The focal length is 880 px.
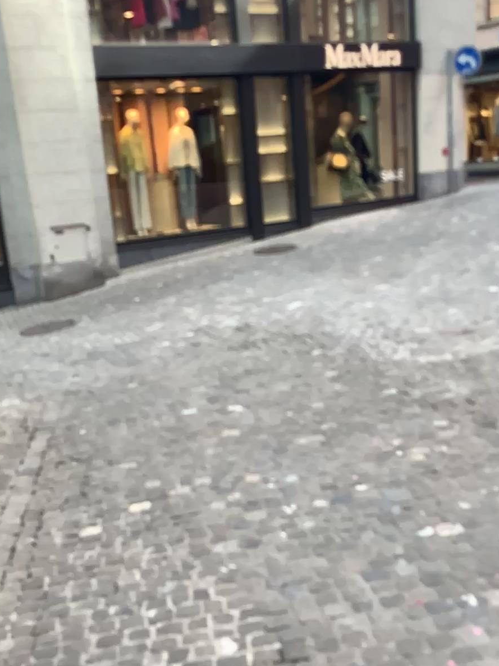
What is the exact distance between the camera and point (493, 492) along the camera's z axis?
3.86 metres

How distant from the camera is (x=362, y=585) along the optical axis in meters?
3.16

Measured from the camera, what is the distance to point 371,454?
459 centimetres

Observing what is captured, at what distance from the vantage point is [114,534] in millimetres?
4024

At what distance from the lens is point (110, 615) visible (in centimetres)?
322

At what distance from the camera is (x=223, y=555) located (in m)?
3.59

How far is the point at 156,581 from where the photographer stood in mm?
3448

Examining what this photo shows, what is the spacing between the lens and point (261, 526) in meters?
3.85
